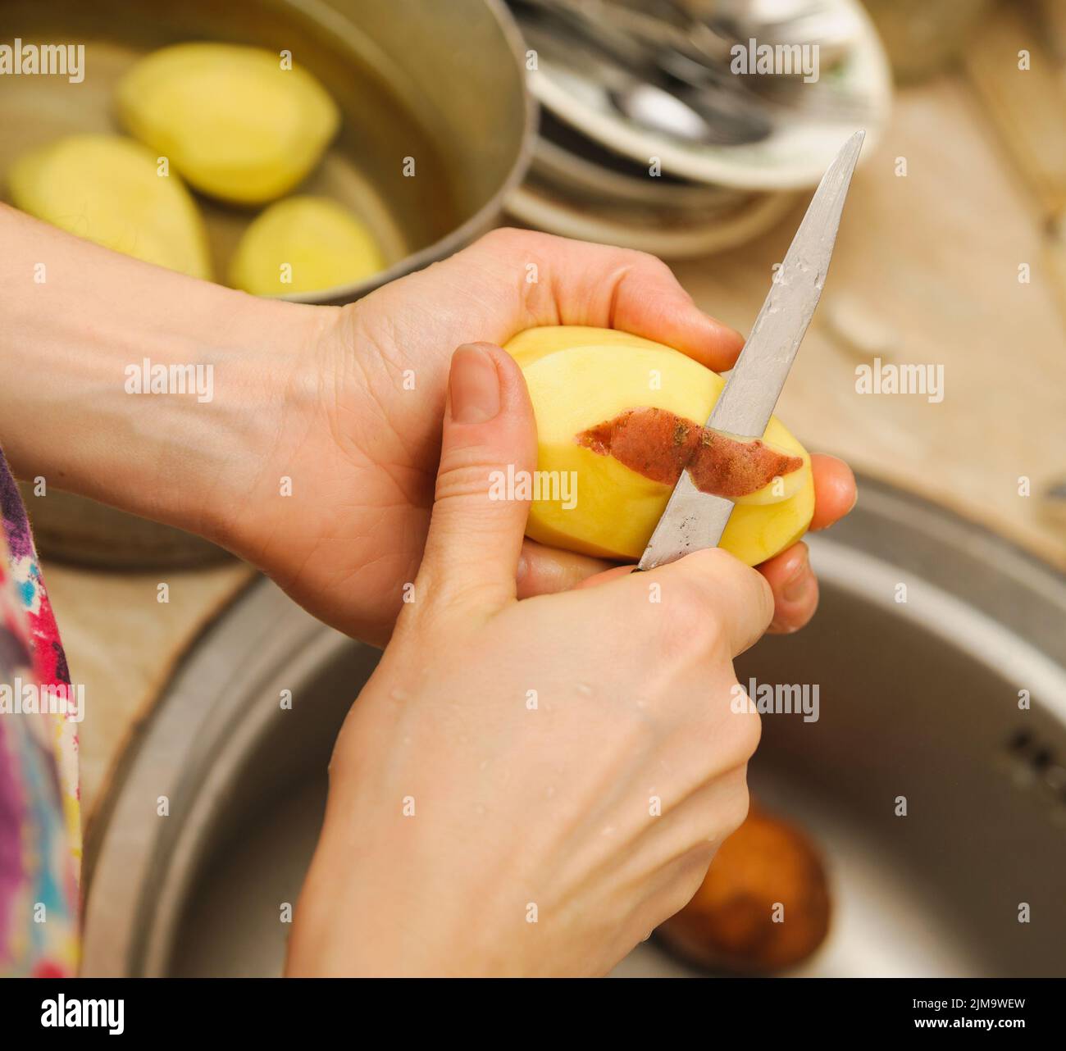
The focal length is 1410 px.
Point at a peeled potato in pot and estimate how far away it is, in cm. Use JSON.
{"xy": [230, 117], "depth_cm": 49.3}
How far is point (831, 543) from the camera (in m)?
0.505
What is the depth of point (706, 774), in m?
0.345
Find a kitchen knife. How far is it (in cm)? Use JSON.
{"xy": [760, 365], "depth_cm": 38.4}
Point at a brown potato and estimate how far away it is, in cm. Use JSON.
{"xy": [756, 901], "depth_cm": 49.9}
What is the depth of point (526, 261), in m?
0.434
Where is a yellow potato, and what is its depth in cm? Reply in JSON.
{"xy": [621, 490], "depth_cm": 39.0}
